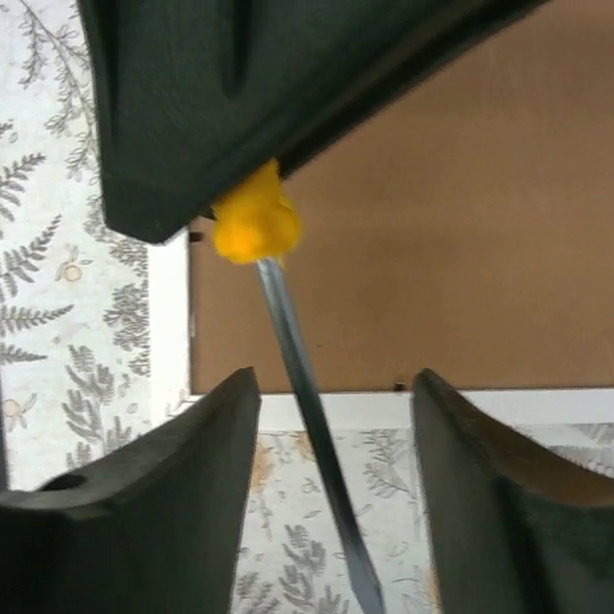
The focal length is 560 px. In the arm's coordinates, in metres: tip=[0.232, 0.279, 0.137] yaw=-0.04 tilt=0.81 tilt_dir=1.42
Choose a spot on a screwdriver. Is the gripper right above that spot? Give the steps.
Screwdriver: at (257, 224)
Where the gripper would land: (309, 335)
Offset right in the picture ≈ -0.019 m
Offset up in the picture ≈ 0.037 m
Picture right, in the arm's axes = (cos(yaw), sin(yaw)) = (cos(-0.04), sin(-0.04)) = (0.999, -0.040)
Picture up, in the arm's axes = (-sin(yaw), cos(yaw)) = (0.040, 0.999)
Move = offset right × picture right + offset up × picture up = -0.019 × (0.999, -0.040) + 0.037 × (0.040, 0.999) = (-0.018, 0.038) m
New position = tip + move = (0.232, 0.279) + (-0.018, 0.038) = (0.214, 0.317) m
Distance to move = √((-0.018)² + 0.038²) = 0.042 m
Lined up (within 0.02 m)? 0.042 ≥ 0.02, so no
